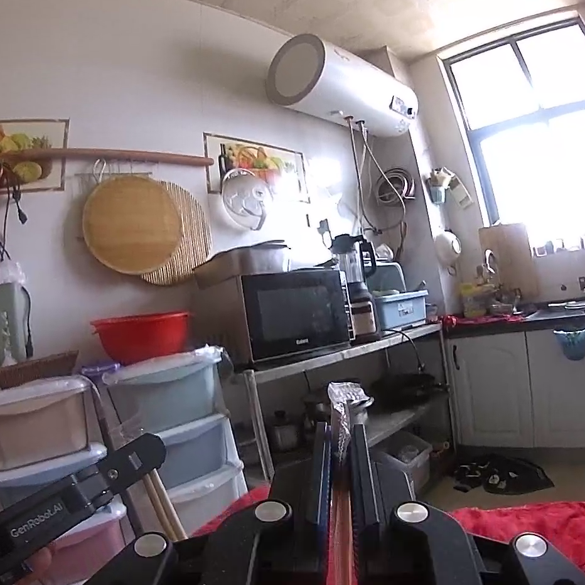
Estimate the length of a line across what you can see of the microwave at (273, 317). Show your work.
Physical size ≈ 25.8 cm
Endpoints: (267, 274), (279, 358)
Size in the image = √((279 - 267)² + (358 - 274)²) = 85 px
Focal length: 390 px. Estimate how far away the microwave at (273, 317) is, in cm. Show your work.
Depth = focal length × physical size / size in the image = 390 × 25.8 / 85 = 118.4 cm
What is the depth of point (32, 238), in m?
0.894
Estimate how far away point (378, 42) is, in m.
2.029
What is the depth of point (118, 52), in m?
1.066
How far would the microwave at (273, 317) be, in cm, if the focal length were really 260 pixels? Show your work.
Depth = focal length × physical size / size in the image = 260 × 25.8 / 85 = 78.9 cm
